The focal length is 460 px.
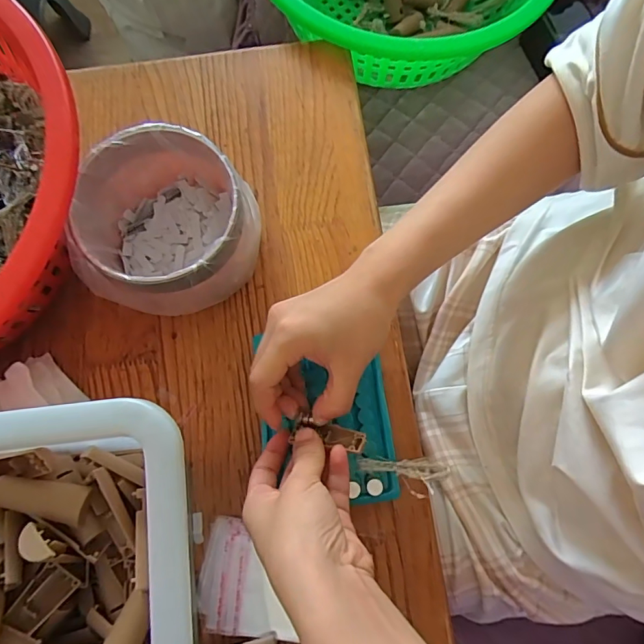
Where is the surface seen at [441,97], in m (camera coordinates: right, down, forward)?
(0.135, -0.254, 0.518)

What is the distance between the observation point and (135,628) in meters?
0.242

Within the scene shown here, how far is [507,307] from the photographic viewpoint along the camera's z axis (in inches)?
14.22

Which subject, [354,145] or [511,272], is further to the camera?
[354,145]

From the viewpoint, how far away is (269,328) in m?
0.293

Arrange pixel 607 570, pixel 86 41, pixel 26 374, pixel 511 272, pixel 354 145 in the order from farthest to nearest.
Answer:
pixel 86 41
pixel 354 145
pixel 511 272
pixel 26 374
pixel 607 570

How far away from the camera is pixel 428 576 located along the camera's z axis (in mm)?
329

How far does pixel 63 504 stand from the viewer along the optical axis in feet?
0.795

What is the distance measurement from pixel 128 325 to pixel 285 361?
0.164 meters

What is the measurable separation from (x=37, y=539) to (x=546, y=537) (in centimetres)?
31.6

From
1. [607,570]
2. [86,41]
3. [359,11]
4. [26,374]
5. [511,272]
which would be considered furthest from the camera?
[86,41]

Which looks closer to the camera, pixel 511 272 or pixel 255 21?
pixel 511 272

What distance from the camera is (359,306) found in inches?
11.37

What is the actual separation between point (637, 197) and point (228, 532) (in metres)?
0.407

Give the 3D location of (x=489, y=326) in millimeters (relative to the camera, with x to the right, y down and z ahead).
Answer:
(136, 3, 373)

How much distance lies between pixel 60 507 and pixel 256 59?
1.303 feet

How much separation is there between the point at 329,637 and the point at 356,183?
1.081 feet

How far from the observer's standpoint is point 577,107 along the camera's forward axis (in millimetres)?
291

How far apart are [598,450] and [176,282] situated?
291 mm

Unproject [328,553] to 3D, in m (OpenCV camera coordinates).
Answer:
(0.003, 0.116, 0.229)

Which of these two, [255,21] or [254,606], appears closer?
[254,606]

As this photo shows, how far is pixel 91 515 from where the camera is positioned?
25.2 centimetres

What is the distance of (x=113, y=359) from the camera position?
0.366 metres
